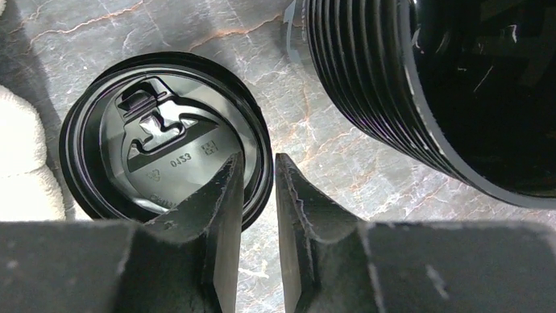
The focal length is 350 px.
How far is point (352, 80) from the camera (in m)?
0.086
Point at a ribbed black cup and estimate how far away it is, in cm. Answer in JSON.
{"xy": [446, 26], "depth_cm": 14.6}
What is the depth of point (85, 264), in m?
0.031
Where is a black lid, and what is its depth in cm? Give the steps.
Position in the image: (163, 117)
Edges: (61, 131), (269, 144)
Size in pixels = √((269 − 61)² + (144 − 131)²) = 208 px
True size ≈ 9.0 cm
Distance = focal length × true size / size in pixels = 350 × 9.0 / 208 = 15.1 cm
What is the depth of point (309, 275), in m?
0.053
